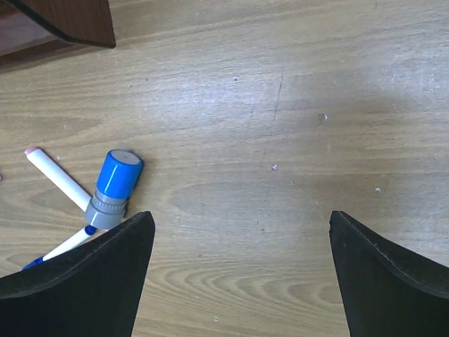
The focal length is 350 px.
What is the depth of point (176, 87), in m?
0.264
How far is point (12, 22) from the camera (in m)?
0.247
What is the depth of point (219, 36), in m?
0.246
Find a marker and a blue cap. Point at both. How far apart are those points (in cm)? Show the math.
Marker: pixel (36, 155), depth ~ 31.3 cm
Blue cap: pixel (121, 167), depth ~ 26.5 cm
Offset in the image plane ~ 9.7 cm
Depth offset = 31.3 - 26.5 = 4.8 cm
Total distance = sqrt(offset in the image plane**2 + depth offset**2) = sqrt(9.7**2 + 4.8**2) = 10.8 cm
